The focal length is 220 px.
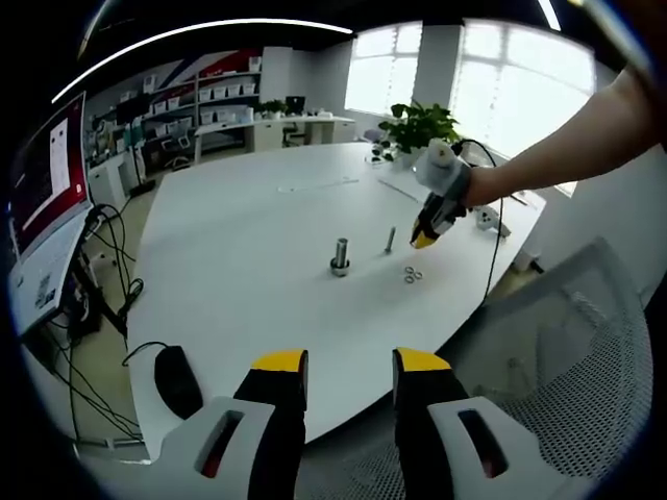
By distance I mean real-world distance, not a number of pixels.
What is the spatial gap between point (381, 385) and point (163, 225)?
656 millimetres

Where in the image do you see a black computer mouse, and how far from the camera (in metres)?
[178,379], 0.188 metres

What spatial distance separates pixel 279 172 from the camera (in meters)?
0.791

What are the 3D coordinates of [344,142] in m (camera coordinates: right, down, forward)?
(-0.036, -1.735, 3.142)

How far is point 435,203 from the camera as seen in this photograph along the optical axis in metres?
0.356

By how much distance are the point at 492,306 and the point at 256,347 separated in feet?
1.403

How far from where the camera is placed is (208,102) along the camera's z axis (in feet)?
11.089

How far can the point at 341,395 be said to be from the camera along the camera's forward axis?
0.232 m

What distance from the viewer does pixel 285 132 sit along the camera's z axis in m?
3.971

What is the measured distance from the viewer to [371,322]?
0.324m

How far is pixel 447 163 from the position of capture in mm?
260

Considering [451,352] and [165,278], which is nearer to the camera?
[451,352]

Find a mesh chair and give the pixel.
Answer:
[568,353]

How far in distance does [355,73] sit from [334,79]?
69.4 centimetres

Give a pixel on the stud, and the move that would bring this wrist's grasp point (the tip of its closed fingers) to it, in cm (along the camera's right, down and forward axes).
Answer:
[341, 254], offset (-0.6, -4.8, 24.7)

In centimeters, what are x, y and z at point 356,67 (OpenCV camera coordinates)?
(19.8, -361.9, 315.6)

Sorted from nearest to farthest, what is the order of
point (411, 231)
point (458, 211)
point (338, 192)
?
point (458, 211), point (411, 231), point (338, 192)

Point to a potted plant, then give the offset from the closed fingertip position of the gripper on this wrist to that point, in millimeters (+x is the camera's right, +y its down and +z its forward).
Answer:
(419, 126), offset (349, -655, 763)

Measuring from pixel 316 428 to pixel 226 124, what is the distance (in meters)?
3.395

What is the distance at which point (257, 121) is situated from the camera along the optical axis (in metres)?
2.620

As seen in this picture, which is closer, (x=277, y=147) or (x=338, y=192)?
(x=338, y=192)

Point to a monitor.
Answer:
[46,172]
